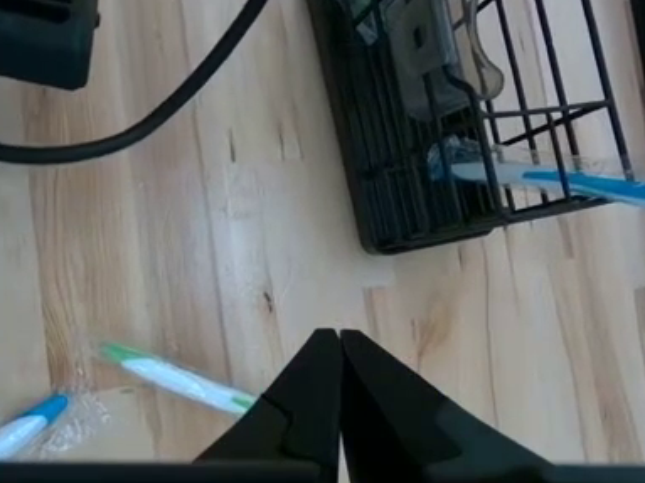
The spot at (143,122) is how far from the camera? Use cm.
24.8 cm
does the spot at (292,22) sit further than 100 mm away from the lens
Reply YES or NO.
YES
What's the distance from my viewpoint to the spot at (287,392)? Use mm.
75 mm
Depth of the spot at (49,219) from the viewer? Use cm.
23.3 cm
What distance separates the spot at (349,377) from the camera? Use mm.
85 mm
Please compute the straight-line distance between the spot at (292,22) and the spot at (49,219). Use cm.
16.1 cm
